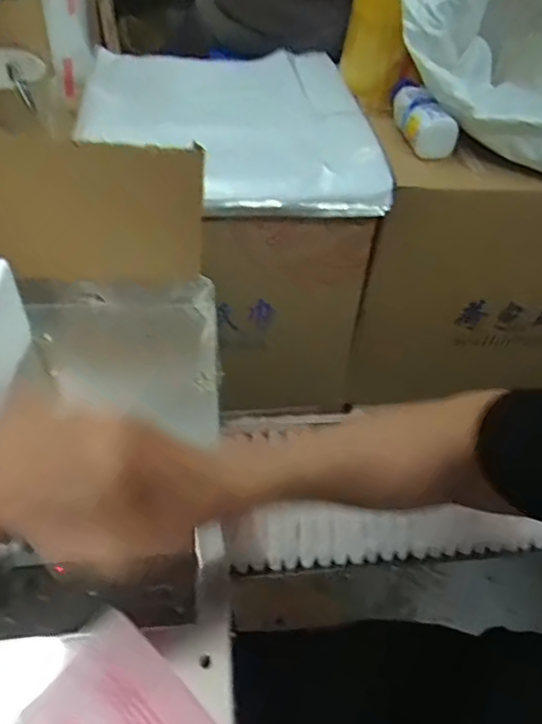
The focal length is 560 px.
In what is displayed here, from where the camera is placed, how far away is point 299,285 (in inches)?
28.10

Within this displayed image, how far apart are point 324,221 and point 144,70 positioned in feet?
1.09

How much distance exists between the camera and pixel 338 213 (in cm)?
60.2

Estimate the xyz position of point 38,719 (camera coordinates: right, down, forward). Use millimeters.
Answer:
(-128, 197, 309)

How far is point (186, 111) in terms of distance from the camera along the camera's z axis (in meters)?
0.64

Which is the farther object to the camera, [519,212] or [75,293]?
[519,212]

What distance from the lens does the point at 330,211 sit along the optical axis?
23.64 inches

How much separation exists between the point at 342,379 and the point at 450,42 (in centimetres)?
44.4

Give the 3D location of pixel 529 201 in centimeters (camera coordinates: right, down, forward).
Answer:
(28.1, -17.4, 61.0)

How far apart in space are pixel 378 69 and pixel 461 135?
7.34 inches

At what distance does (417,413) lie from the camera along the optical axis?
1.259 ft

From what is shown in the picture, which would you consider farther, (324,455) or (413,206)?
(413,206)

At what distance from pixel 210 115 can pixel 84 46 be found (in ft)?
0.68

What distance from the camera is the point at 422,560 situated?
0.50 meters

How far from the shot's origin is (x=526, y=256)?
0.67 metres

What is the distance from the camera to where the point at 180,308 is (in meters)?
0.54

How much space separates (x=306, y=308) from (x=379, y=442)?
390 millimetres

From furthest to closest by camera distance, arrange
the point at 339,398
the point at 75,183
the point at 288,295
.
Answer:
the point at 339,398 > the point at 288,295 > the point at 75,183

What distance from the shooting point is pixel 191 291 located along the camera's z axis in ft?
1.76

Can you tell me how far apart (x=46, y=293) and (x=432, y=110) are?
17.48 inches

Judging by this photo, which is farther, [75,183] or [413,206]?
[413,206]

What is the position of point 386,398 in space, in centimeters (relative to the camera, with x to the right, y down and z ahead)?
(17.8, 5.7, 86.2)

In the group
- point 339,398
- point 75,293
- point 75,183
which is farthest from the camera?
point 339,398
